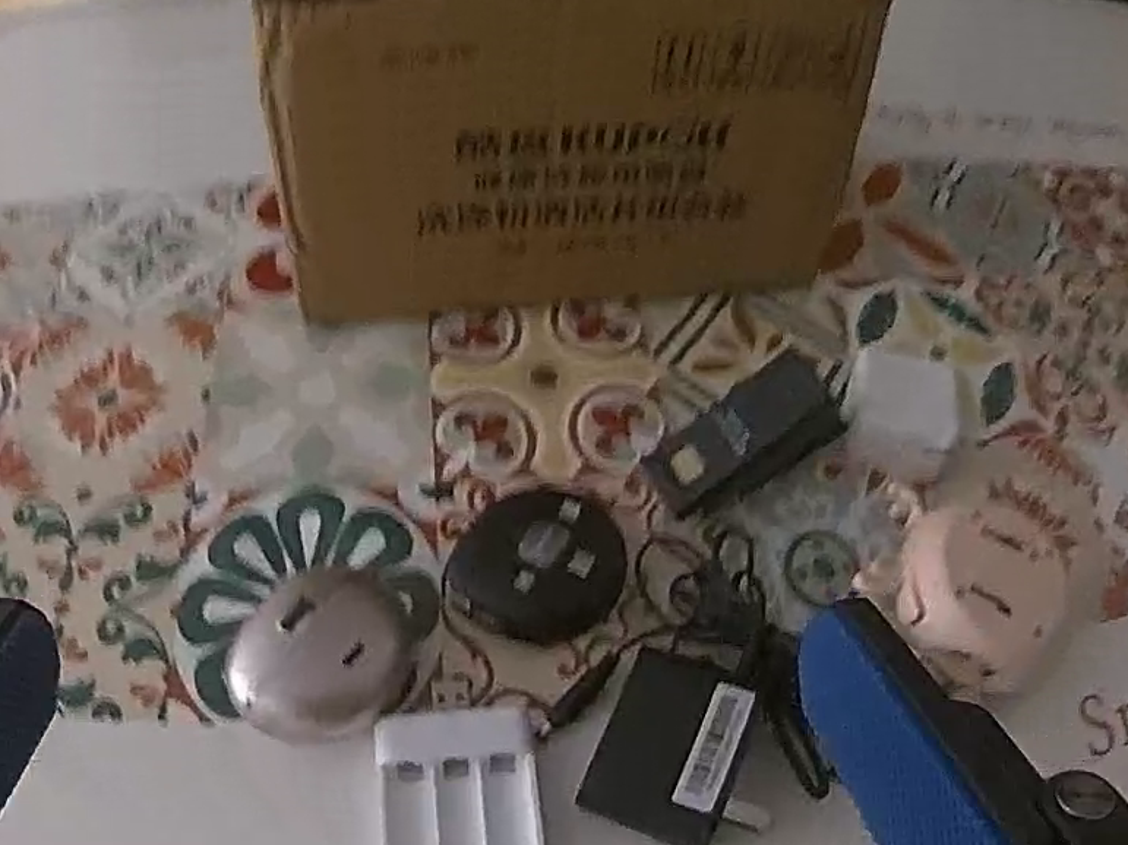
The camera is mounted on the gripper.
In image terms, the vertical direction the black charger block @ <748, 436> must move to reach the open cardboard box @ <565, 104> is up.
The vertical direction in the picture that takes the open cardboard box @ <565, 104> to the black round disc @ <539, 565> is down.
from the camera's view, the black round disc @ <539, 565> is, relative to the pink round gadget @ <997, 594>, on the left.
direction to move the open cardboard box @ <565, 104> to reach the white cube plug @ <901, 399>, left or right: right
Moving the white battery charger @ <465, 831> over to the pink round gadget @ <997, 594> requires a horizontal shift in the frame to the right.
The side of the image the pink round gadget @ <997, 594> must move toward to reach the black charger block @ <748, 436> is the left.
